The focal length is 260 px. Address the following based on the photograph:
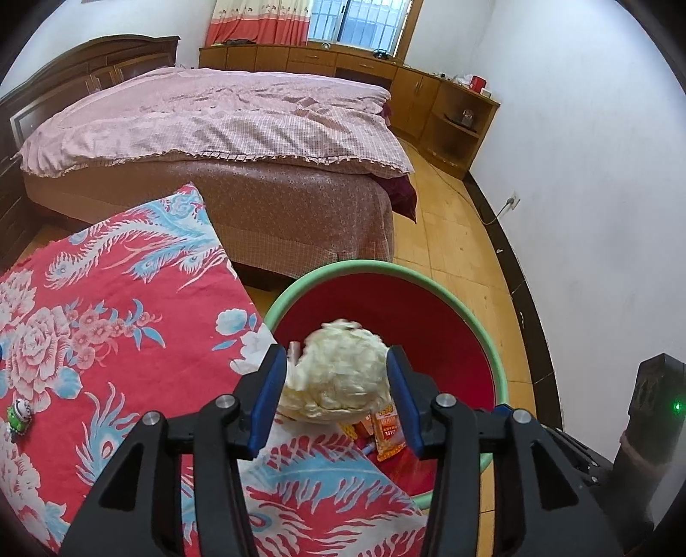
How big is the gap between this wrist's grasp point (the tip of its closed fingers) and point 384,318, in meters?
0.203

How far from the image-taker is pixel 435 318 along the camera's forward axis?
11.75 inches

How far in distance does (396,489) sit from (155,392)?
0.560ft

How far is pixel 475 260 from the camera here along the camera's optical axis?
1278 millimetres

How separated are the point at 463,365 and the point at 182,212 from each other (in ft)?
1.205

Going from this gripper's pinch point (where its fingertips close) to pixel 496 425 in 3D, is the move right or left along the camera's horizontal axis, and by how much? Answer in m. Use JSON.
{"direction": "right", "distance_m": 0.050}

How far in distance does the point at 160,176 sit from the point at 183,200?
447mm

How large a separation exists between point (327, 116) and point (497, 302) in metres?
1.082

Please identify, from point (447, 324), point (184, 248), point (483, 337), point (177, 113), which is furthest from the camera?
point (177, 113)

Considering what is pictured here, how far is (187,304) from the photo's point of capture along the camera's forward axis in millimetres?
184

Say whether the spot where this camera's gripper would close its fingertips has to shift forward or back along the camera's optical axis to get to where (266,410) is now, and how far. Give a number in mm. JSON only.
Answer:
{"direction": "back", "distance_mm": 54}

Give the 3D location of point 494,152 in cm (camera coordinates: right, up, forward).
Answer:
(114.4, 97.6, 153.7)

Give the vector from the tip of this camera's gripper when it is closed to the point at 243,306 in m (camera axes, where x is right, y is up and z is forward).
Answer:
(-0.075, 0.017, 0.065)

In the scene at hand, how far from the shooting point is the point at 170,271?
0.655 feet

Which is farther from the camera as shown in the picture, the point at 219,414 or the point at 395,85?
the point at 395,85

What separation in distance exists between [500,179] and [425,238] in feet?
2.641

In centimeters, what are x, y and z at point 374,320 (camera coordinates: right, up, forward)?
(4.3, -4.6, 32.7)

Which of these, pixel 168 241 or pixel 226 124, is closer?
pixel 168 241

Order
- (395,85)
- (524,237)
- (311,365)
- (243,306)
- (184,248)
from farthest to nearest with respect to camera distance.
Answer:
(395,85)
(524,237)
(184,248)
(243,306)
(311,365)

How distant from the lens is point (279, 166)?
0.557 metres

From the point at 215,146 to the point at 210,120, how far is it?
122 mm

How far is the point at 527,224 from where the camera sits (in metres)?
1.132

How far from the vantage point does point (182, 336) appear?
166mm

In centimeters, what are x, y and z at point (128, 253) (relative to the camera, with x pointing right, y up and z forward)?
(-21.1, 3.0, 20.0)

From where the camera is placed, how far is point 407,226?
131.2 cm

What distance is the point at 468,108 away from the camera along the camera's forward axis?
5.674 feet
